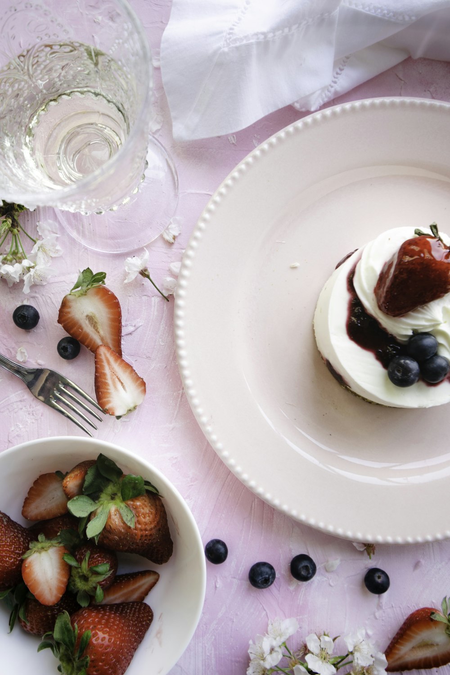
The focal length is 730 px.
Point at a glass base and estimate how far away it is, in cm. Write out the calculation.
Pixel: (133, 211)
Endpoints: (86, 246), (176, 173)
Size in the image = sqrt((176 - 86)**2 + (246 - 173)**2) = 116 px
Actual size ~ 7.0 cm
Distance from the camera = focal length * actual size / size in the image = 730 * 7.0 / 116 = 44.1 cm
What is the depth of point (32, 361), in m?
0.440
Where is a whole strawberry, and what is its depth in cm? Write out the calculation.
Pixel: (123, 512)
Endpoints: (86, 476), (169, 557)
Size in the image = sqrt((169 - 86)**2 + (557 - 476)**2) = 116 px
Actual size ~ 6.3 cm
Distance from the camera = focal length * actual size / size in the image = 730 * 6.3 / 116 = 39.6 cm
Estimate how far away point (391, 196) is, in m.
0.445
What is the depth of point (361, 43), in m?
0.428
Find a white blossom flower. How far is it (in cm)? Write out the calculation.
Pixel: (360, 649)
Endpoints: (353, 633), (367, 665)
Size in the image = sqrt((367 - 353)**2 + (665 - 633)**2) = 35 px
Actual size ~ 2.1 cm
Distance from the camera = focal length * actual size / size in the image = 730 * 2.1 / 35 = 43.8 cm
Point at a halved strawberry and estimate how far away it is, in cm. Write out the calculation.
Pixel: (92, 312)
Endpoints: (79, 273), (121, 356)
Size in the image = sqrt((121 - 79)**2 + (356 - 273)**2) = 93 px
Actual size ~ 5.4 cm
Distance from the camera = focal length * actual size / size in the image = 730 * 5.4 / 93 = 42.4 cm
